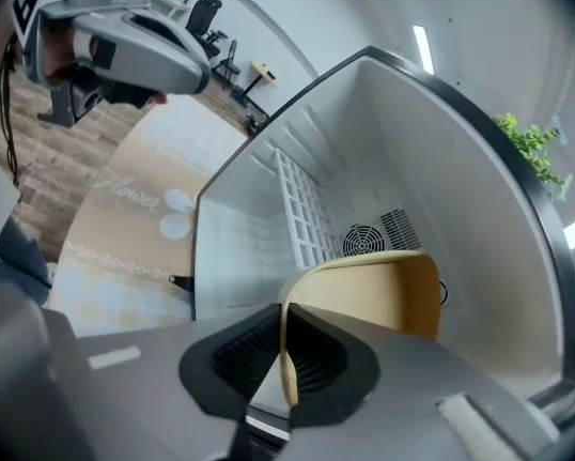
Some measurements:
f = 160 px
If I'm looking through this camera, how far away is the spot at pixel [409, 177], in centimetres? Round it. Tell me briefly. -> I'd say 23 cm.
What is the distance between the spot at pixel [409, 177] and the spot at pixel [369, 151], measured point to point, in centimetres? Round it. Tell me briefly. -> My estimate is 10 cm.
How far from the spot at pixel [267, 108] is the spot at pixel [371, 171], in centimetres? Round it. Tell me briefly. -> That's roughly 385 cm.
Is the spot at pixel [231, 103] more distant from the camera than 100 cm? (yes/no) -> Yes
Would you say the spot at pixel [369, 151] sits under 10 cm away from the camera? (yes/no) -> No
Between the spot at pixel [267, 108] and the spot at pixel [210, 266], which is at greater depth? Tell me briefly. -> The spot at pixel [267, 108] lies farther out.
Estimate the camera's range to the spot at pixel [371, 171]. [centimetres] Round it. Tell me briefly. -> Close to 31 cm.
